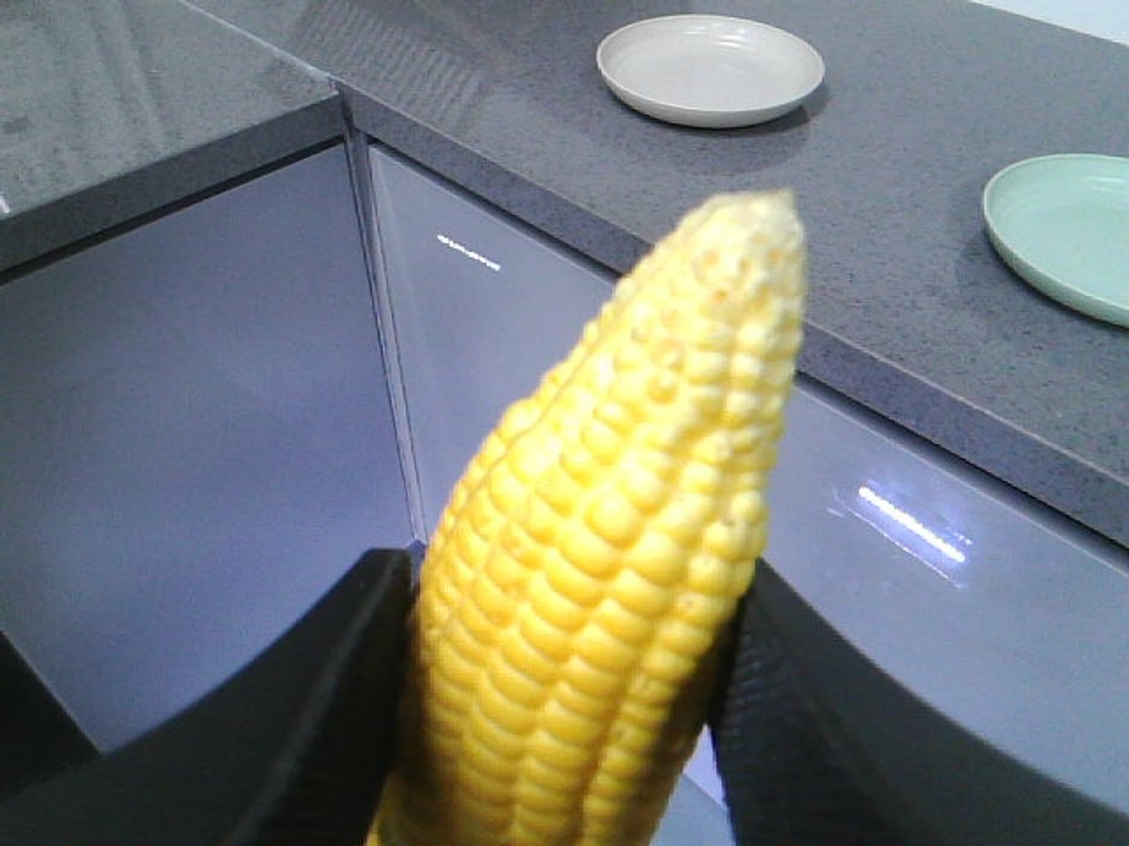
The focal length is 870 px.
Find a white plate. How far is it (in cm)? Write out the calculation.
Pixel: (715, 71)
Edge pixels: (600, 71), (822, 71)
Apparent span = 822 - 600 = 222 px
Physical span ≈ 20.2 cm
Distance from the camera = focal length · physical span / apparent span = 870 · 20.2 / 222 = 79.2 cm
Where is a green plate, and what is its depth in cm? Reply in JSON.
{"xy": [1055, 210], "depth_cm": 64.9}
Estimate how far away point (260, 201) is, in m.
0.81
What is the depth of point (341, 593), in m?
0.10
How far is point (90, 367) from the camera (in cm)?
75.3
